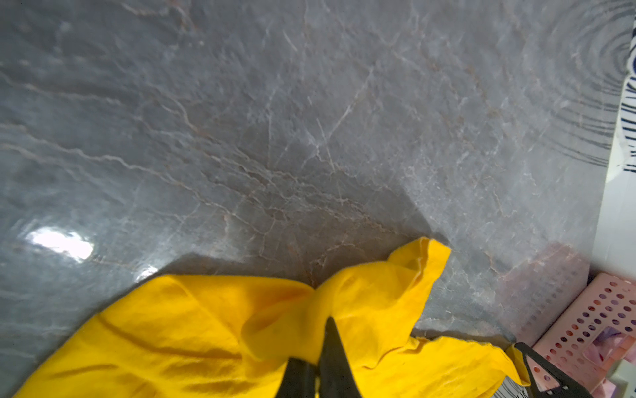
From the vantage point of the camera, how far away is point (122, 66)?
0.064 m

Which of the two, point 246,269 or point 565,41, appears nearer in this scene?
point 246,269

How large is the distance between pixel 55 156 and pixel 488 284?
1.093 feet

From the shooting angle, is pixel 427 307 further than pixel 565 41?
Yes

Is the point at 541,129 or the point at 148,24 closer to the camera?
the point at 148,24

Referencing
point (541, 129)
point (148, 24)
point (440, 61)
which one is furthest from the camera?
point (541, 129)

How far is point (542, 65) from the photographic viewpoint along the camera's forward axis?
0.450 feet

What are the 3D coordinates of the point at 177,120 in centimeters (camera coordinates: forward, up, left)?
(7.4, 2.5, 4.6)

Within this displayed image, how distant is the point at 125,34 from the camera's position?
0.062 meters

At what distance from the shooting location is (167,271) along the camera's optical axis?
93mm

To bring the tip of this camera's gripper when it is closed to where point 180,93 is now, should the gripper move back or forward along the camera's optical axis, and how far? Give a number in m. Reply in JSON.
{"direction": "back", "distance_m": 0.024}

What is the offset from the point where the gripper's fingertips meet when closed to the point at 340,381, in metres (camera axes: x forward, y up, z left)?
(-0.035, 0.004, -0.006)

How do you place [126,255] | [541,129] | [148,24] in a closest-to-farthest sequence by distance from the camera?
[148,24] < [126,255] < [541,129]

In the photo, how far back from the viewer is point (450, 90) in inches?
4.57

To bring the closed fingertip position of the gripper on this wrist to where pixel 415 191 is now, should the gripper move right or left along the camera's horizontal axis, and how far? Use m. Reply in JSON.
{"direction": "right", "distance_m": 0.060}

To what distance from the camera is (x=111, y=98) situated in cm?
6.6

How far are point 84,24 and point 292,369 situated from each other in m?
0.105

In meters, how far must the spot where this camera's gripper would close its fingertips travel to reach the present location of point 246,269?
0.041

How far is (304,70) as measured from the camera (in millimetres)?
84

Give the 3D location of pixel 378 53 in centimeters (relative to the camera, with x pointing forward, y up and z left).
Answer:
(9.3, 5.7, -2.6)

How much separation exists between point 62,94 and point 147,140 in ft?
0.069

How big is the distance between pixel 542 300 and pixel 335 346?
478 millimetres

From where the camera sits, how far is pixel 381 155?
114 mm

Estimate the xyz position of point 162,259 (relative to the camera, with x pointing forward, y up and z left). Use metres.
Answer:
(0.091, -0.023, 0.063)

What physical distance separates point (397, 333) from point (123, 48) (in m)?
0.214

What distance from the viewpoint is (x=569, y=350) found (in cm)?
40.4

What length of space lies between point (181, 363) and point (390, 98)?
155 mm
